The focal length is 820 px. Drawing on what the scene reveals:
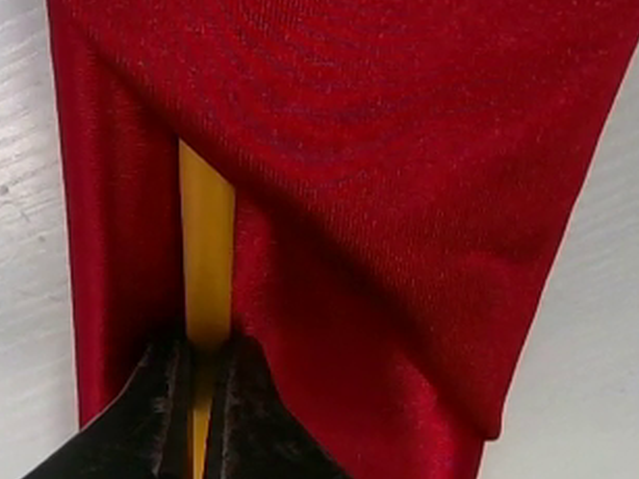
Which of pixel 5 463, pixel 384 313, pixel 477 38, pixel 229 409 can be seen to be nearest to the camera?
pixel 229 409

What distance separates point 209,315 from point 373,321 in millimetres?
33

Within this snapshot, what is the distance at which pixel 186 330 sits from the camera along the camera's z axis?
0.136 metres

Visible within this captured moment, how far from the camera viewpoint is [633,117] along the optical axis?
0.149 m

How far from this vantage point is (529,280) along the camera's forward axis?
15.6 centimetres

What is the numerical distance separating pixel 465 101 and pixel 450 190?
1.5cm

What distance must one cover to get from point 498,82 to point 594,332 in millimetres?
72

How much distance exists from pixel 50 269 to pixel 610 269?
0.361 ft

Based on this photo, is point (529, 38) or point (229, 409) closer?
point (229, 409)

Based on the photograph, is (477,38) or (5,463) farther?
(5,463)

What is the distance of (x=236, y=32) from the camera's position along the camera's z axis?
119mm

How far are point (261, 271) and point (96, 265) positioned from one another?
0.028 meters

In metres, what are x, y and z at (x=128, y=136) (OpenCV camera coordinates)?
(-0.029, -0.016, 0.123)

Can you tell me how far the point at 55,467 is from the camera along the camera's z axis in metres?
0.083

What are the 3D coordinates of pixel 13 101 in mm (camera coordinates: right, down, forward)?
(-49, -22, 127)

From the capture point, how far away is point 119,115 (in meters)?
0.121

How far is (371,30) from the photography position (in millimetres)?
123

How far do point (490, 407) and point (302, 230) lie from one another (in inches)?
2.45

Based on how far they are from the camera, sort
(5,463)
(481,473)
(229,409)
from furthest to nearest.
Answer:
(481,473), (5,463), (229,409)

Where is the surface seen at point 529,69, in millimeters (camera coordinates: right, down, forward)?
(32, -26, 130)

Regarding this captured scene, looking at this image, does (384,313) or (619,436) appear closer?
(384,313)

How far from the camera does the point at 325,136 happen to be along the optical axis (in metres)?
0.129

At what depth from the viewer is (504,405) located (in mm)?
187
